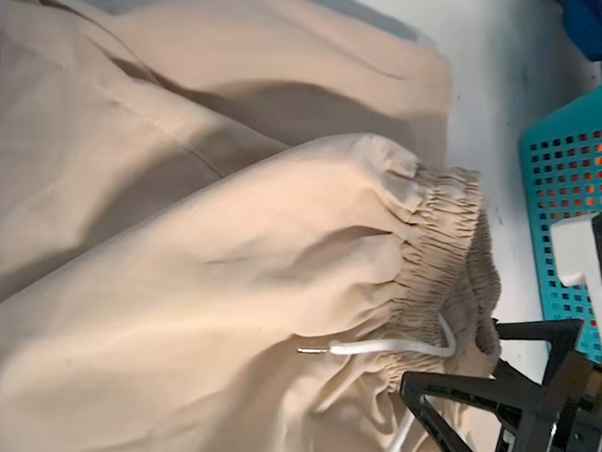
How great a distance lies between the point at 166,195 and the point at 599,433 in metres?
0.214

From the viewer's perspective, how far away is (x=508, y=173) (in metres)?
0.443

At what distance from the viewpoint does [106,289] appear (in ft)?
0.659

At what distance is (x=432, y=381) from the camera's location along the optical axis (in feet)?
0.806

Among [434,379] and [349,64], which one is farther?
[349,64]

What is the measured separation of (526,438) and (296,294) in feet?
0.396

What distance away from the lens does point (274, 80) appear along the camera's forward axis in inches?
10.77

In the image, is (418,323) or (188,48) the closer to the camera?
(188,48)

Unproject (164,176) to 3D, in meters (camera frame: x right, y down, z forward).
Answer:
(-0.057, -0.021, 0.227)

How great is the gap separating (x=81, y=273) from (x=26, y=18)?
0.095 m

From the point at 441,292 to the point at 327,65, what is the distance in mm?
149

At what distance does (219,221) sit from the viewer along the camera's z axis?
0.217 metres

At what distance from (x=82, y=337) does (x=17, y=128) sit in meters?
0.079

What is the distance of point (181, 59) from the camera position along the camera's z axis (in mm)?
240

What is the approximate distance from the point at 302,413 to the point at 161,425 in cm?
6.6

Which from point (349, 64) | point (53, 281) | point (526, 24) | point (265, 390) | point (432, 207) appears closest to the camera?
point (53, 281)

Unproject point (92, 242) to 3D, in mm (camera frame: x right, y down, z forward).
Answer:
(-79, 6, 213)

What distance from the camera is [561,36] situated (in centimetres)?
52.2

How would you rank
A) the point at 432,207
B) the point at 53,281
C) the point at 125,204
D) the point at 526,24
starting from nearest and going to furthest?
the point at 53,281 < the point at 125,204 < the point at 432,207 < the point at 526,24

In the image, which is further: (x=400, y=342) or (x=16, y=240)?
(x=400, y=342)

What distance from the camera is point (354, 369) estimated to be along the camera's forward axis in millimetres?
268

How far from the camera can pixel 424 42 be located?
377 millimetres

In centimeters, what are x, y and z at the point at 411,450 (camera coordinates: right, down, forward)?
(6.8, 12.6, 27.9)
